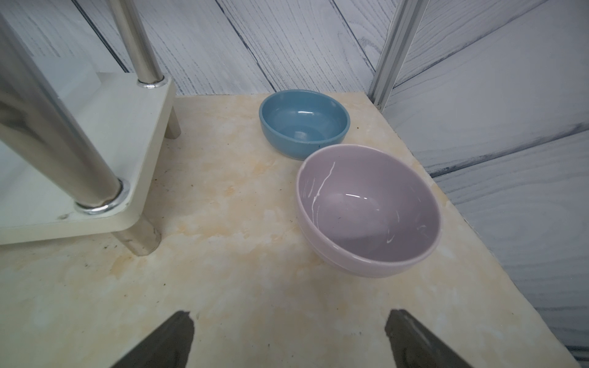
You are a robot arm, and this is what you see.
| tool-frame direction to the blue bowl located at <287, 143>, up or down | up |
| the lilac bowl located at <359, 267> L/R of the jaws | right |
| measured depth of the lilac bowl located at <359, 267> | 13.0 cm |
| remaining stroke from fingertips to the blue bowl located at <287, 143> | 16.3 cm |
